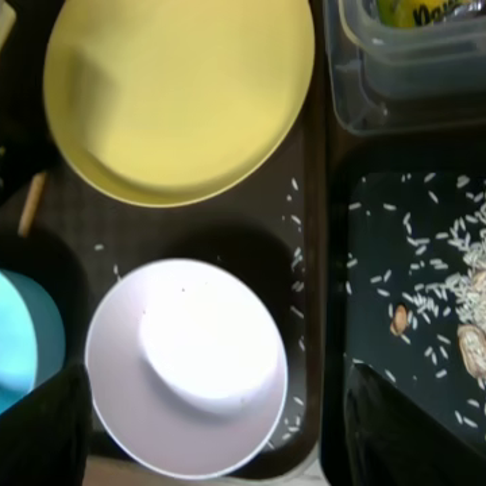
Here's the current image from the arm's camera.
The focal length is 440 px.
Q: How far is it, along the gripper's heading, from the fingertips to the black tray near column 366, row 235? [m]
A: Still 0.164 metres.
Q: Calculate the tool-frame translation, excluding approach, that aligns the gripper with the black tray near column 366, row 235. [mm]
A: To line the gripper up with the black tray near column 366, row 235 in its own frame, it should move 89 millimetres to the right and 32 millimetres down.
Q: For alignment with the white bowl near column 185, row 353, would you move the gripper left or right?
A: Left.
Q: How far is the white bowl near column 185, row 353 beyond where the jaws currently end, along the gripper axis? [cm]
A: That'd be 15.7 centimetres.
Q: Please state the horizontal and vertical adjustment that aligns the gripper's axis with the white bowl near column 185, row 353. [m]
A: Go 0.019 metres to the left and 0.113 metres down.
